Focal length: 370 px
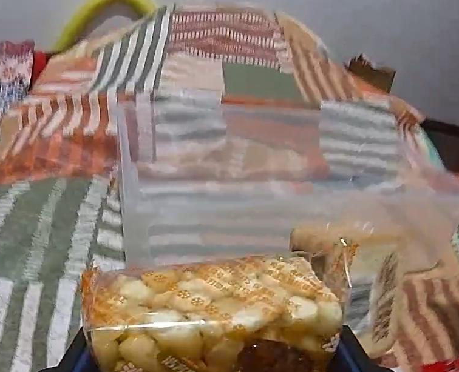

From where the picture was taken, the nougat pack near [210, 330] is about 3.5 inches away.
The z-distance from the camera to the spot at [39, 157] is 13.7 inches.
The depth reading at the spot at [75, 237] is 9.9 inches.
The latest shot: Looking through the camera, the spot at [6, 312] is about 7.6 inches away.
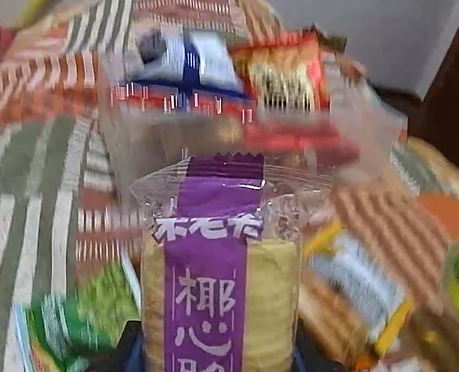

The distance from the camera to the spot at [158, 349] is 3.6 inches.
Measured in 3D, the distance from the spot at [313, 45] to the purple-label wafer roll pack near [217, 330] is 11.5 inches.
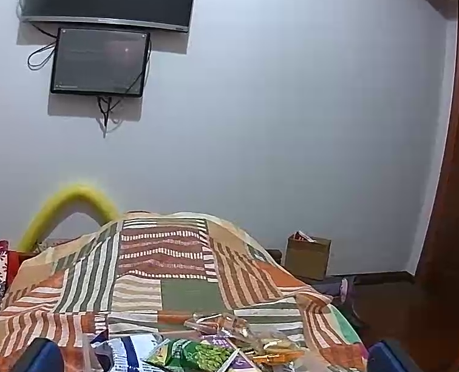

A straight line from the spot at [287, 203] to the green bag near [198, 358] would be 66.2 inches long.
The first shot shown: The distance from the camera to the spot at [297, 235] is 8.0 inches.
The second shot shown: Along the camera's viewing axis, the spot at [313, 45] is 12.5 inches out.
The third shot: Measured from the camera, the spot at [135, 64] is 58.4 inches away.
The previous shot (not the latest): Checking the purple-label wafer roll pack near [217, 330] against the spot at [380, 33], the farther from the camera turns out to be the spot at [380, 33].
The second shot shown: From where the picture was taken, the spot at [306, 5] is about 66.8 inches away.
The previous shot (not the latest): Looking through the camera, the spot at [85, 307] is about 6.8 inches away.
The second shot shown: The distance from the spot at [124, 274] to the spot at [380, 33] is 86.2 inches.
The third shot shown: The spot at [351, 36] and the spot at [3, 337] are 80.1 inches apart.
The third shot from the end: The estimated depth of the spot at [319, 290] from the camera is 4.1 inches.
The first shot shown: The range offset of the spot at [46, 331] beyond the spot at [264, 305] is 3.5 inches.
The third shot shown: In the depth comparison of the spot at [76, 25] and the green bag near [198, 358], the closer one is the green bag near [198, 358].
